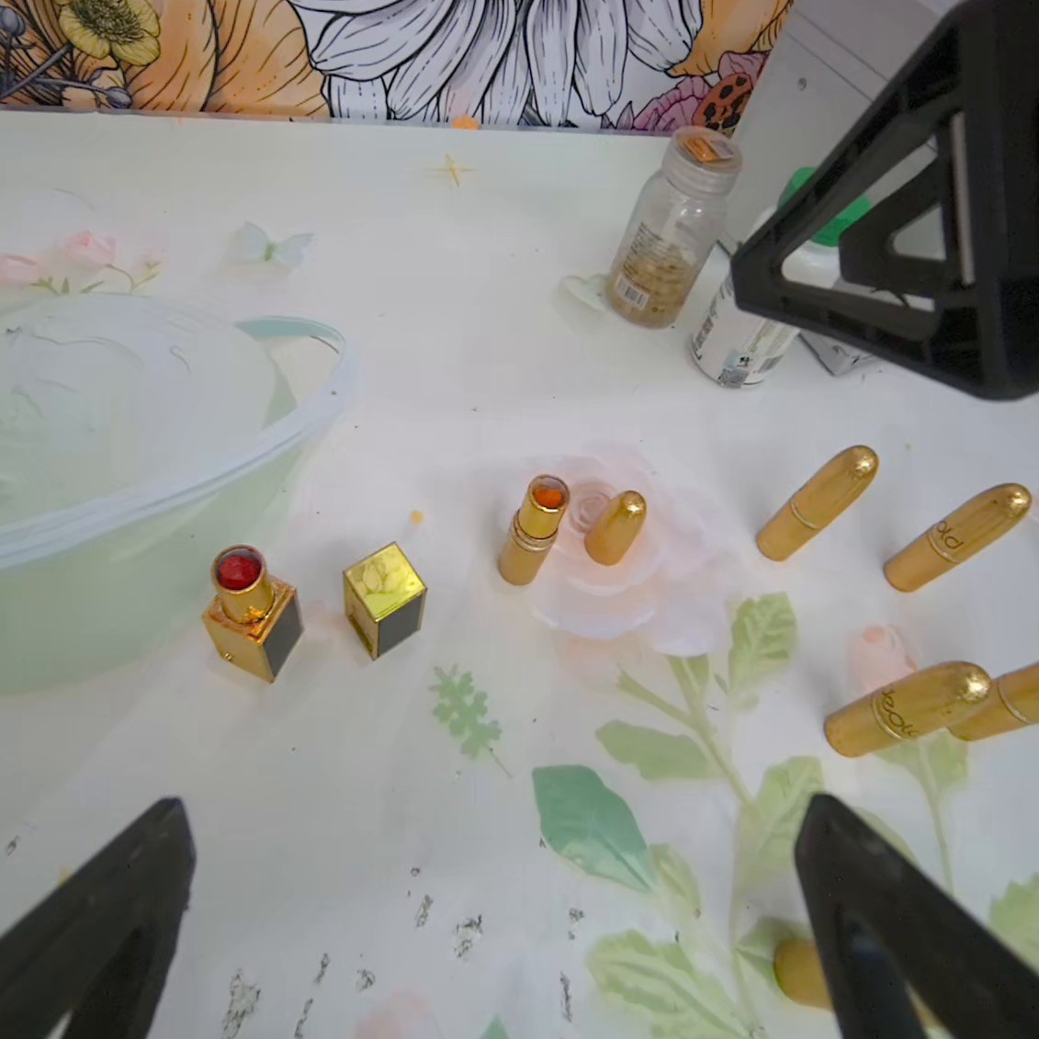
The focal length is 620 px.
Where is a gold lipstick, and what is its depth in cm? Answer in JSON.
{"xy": [990, 513], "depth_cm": 26.9}
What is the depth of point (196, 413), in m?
0.297
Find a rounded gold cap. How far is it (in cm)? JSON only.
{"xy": [610, 536], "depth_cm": 28.1}
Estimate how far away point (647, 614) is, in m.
0.284
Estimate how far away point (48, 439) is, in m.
0.276
